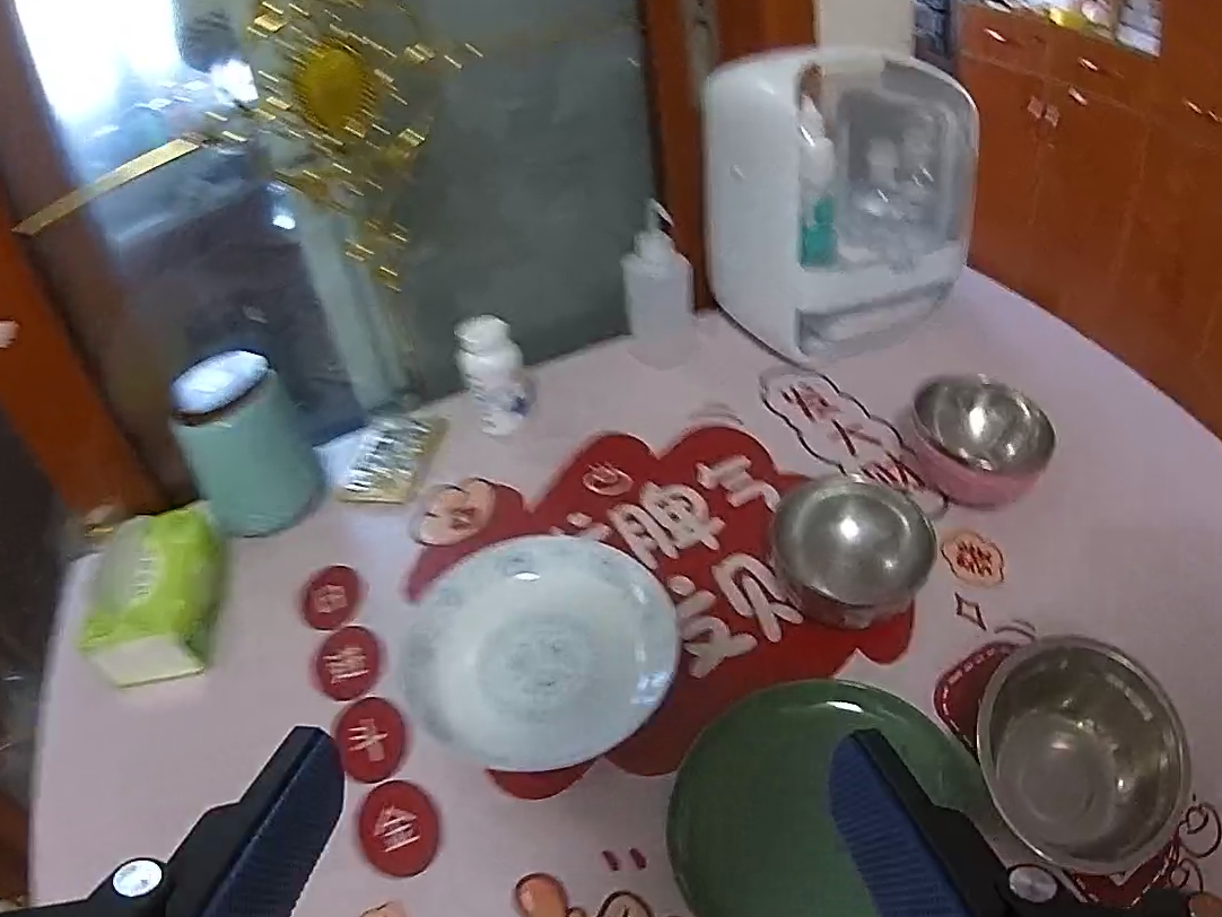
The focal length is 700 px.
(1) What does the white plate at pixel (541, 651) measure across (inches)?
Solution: 7.0 inches.
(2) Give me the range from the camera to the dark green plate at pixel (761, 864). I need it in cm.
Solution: 34.0 centimetres.
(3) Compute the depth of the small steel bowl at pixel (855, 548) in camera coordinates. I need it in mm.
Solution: 443 millimetres.
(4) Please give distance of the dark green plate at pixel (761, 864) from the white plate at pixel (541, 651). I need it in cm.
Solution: 19.7 centimetres.
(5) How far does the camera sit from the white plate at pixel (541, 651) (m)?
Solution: 0.453 metres.
